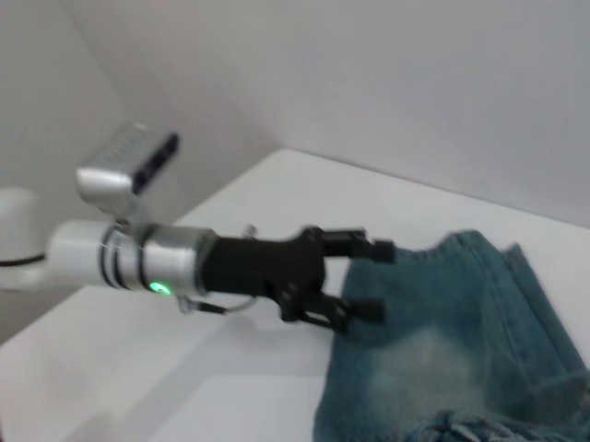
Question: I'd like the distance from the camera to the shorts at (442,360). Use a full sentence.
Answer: The camera's distance to the shorts at (442,360) comes out to 50.5 centimeters.

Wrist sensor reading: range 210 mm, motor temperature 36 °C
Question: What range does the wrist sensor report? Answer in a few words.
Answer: 210 mm

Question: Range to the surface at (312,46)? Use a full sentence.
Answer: The camera is separated from the surface at (312,46) by 74.8 centimeters.

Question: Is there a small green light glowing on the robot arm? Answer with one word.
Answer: Yes

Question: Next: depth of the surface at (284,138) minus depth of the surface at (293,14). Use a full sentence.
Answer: Depth-wise, the surface at (284,138) exceeds the surface at (293,14) by 25.8 centimeters.

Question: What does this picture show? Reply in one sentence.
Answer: A white and silver robot arm with a black two-fingered gripper reaches over a piece of blue denim clothing on a white table.

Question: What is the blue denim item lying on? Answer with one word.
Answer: Table

